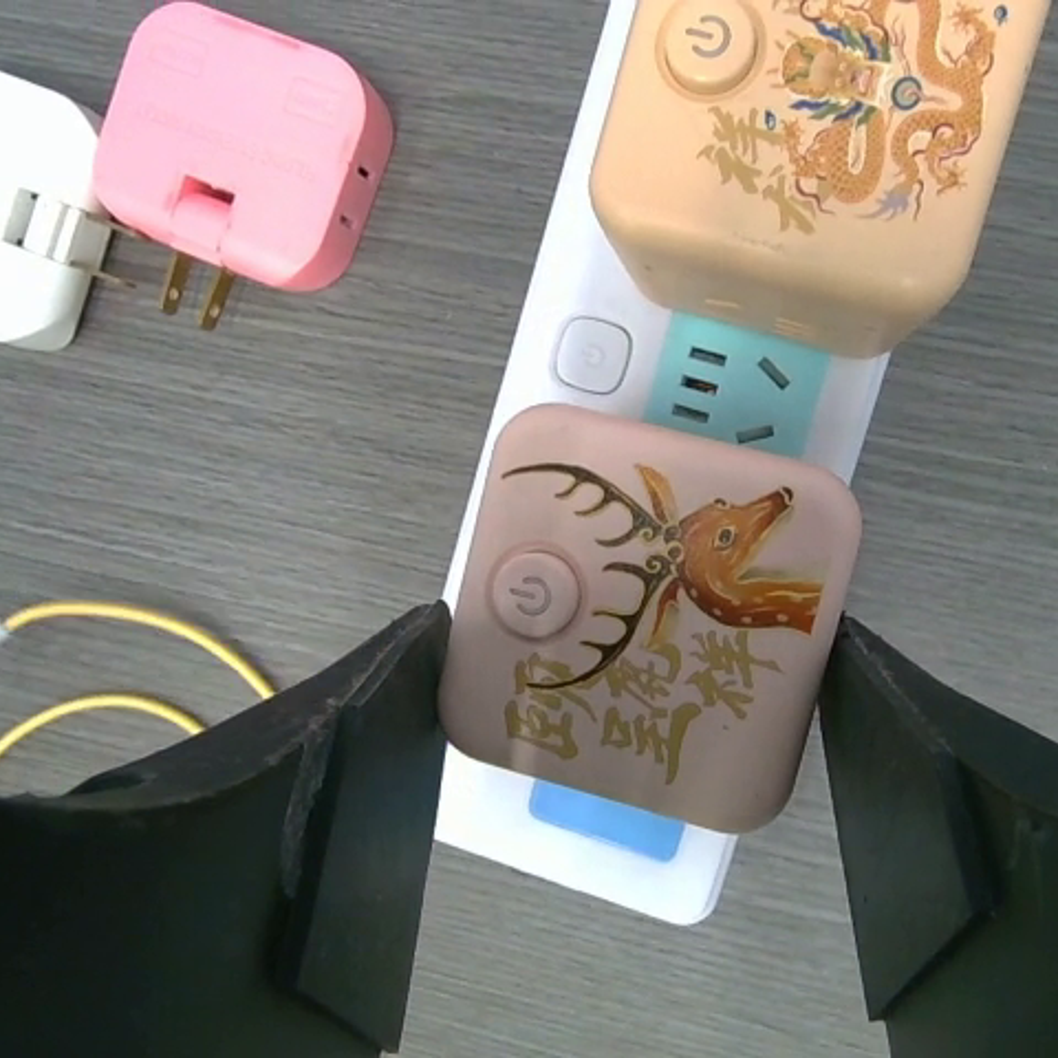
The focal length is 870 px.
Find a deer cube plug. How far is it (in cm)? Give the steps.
Location: (655, 585)
Edges: (465, 572), (824, 662)
Span in the image = √((824 - 465)² + (662 - 572)²) = 370 px
Real span ≈ 5.3 cm
Depth = focal length · real span / span in the image = 870 · 5.3 / 370 = 12.5 cm
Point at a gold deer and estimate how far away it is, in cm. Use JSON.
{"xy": [704, 556], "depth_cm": 12.2}
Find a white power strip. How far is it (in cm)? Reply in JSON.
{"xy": [591, 336], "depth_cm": 17.5}
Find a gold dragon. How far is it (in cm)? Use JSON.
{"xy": [895, 82], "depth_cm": 11.7}
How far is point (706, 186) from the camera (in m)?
0.121
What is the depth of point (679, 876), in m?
0.181
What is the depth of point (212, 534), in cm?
22.8
